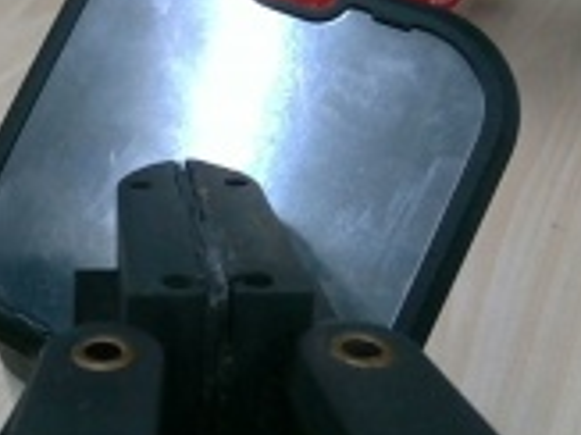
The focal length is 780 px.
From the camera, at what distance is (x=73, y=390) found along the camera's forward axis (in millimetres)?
65

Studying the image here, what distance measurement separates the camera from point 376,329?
3.15 inches

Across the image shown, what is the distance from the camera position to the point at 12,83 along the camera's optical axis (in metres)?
0.279

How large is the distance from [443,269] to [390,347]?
5.6 centimetres

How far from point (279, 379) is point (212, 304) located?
11 millimetres

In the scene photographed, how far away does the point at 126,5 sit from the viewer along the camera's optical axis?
0.459 feet

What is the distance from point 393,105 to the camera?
14.2 cm

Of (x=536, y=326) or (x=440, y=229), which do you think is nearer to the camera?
(x=440, y=229)

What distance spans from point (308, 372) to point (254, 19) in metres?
0.088

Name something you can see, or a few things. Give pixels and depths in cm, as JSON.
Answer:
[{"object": "lid", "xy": [294, 73], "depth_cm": 14.3}]

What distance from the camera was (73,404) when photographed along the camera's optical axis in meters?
0.063

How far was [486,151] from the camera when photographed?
0.463ft

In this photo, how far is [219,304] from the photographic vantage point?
0.266 feet

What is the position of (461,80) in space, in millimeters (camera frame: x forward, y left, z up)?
(139, -28, 24)

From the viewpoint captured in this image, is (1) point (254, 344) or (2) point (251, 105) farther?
(2) point (251, 105)

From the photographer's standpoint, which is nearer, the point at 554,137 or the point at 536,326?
the point at 536,326

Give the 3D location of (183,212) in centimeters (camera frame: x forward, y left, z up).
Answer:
(9.9, 1.4, 0.1)

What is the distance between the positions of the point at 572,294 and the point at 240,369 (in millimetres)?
200
